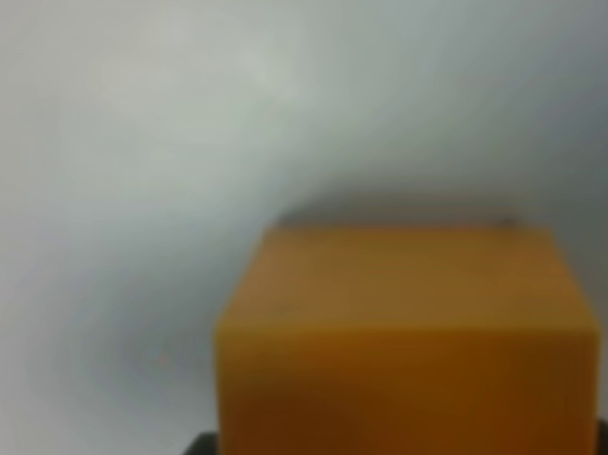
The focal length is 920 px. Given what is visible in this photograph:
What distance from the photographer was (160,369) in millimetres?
137

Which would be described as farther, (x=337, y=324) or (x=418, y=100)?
(x=418, y=100)

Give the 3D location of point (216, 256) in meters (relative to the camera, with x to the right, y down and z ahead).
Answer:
(-0.012, 0.004, 0.132)

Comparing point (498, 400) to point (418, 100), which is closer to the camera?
point (498, 400)

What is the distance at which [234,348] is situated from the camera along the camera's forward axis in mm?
101

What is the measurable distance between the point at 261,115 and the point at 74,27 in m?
0.03

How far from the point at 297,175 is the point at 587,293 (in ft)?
0.14

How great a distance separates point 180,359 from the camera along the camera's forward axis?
13.6 centimetres

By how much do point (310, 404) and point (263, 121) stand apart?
0.04m

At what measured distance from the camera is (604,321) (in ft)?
0.42

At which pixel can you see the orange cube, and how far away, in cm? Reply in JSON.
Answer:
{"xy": [405, 393], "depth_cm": 10.2}

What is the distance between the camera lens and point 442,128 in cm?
12.3

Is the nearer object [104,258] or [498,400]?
[498,400]

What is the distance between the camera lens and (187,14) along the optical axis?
0.12m

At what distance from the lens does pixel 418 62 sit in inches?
4.77

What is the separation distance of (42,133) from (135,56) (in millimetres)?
17

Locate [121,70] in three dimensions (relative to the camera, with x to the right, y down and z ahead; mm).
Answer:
(-25, -21, 127)

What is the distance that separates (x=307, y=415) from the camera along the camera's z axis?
103mm
